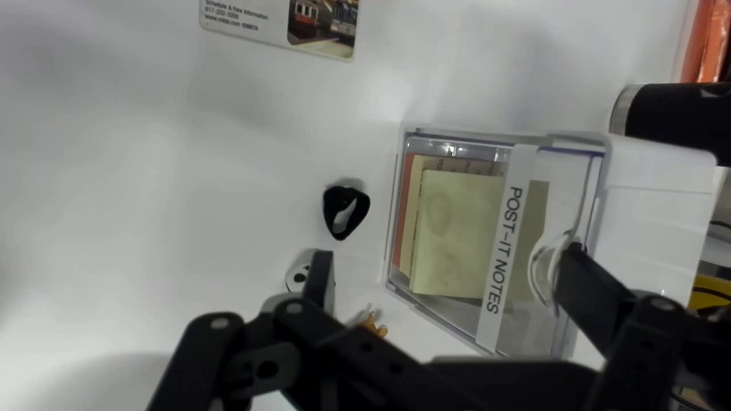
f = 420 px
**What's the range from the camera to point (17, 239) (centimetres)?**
Close to 17.8 centimeters.

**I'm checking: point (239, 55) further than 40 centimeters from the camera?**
No.

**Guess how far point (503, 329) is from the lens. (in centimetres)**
Point (503, 329) sits about 19.1 centimeters away.

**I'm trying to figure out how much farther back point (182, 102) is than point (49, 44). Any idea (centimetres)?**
3.0 centimeters.

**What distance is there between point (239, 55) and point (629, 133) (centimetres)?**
That's roughly 35.8 centimeters.

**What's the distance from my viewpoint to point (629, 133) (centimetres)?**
39.0 centimeters, roughly.

